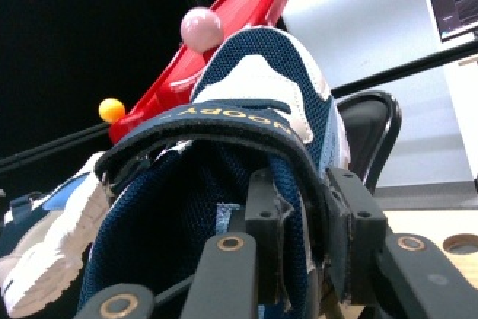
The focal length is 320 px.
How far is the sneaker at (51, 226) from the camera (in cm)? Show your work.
True span: about 11.0 cm
Edge pixels: (34, 197), (78, 273)
Apparent span = sqrt((78 - 34)^2 + (273 - 197)^2) = 88 px
Distance from the camera = focal length * true span / apparent span = 320 * 11.0 / 88 = 40.0 cm
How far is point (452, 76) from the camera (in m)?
1.519
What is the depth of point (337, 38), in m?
1.705
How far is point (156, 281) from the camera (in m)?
0.107
